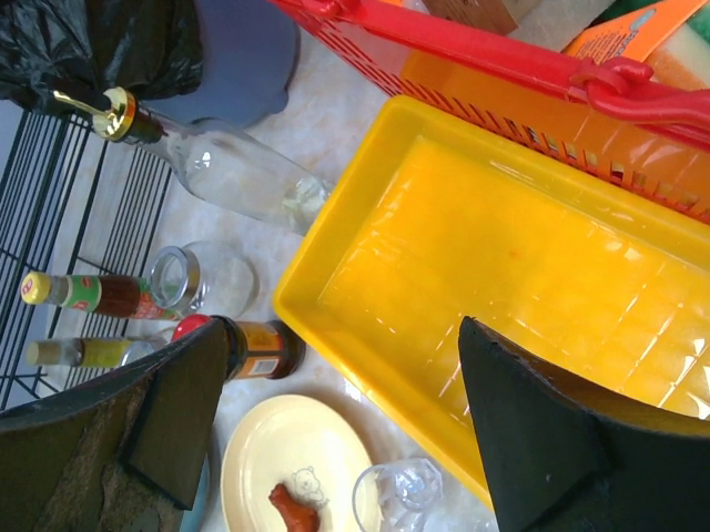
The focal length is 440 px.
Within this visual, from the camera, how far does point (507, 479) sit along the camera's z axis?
0.103m

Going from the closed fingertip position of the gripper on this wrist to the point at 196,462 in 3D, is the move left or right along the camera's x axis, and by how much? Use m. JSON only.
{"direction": "left", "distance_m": 0.039}

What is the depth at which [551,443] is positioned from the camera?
0.268 ft

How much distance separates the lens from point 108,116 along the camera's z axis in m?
0.273

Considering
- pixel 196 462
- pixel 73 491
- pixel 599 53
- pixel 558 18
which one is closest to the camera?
pixel 73 491

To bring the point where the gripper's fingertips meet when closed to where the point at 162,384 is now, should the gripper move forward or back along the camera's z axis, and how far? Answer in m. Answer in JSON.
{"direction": "back", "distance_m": 0.053}

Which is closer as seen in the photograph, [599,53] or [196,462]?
[196,462]

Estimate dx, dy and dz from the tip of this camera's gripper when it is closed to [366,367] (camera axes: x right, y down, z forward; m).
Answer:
(0.015, 0.071, 0.256)

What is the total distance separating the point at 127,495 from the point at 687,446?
9.0 centimetres

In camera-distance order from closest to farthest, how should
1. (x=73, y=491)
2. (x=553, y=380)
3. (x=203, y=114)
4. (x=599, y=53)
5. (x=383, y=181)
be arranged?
(x=73, y=491) < (x=553, y=380) < (x=599, y=53) < (x=383, y=181) < (x=203, y=114)

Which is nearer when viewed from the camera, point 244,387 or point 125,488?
point 125,488

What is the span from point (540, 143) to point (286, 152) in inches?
12.88

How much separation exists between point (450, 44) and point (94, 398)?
19.6cm

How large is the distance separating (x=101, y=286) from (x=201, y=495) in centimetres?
27.0

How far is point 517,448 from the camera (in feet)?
0.321

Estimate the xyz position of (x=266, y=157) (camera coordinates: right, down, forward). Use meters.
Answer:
(-0.078, -0.099, 0.383)

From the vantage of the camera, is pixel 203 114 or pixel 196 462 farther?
pixel 203 114

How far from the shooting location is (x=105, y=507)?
0.243 feet

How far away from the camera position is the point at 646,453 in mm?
56

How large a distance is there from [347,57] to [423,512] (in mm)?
421

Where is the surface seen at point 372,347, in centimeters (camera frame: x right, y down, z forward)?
(1.8, 8.0, 44.8)

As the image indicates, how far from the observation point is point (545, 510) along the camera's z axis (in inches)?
3.31

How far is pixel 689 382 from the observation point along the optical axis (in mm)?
318

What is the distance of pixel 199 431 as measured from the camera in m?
0.119

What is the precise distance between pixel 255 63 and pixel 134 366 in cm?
47.4

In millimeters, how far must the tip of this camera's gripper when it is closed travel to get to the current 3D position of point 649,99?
133

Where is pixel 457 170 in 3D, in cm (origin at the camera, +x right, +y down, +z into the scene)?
(10.2, -9.9, 43.3)
